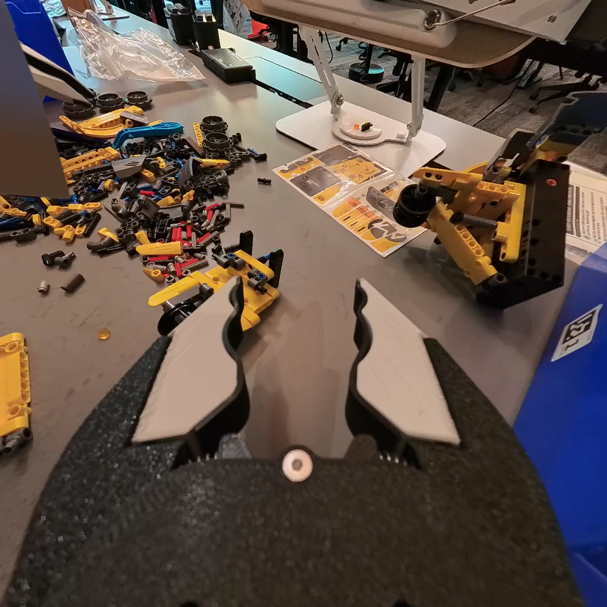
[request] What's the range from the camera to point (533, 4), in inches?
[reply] Roughly 7 in from the viewpoint.
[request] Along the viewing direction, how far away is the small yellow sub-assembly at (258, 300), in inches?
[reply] 8 in, roughly.
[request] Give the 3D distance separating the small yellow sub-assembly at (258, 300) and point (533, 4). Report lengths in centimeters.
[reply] Best guess: 28 cm.
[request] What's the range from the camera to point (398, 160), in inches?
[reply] Roughly 14 in from the viewpoint.
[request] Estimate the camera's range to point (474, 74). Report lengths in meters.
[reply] That's 2.80 m.
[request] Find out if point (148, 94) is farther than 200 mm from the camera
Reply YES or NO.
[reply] YES
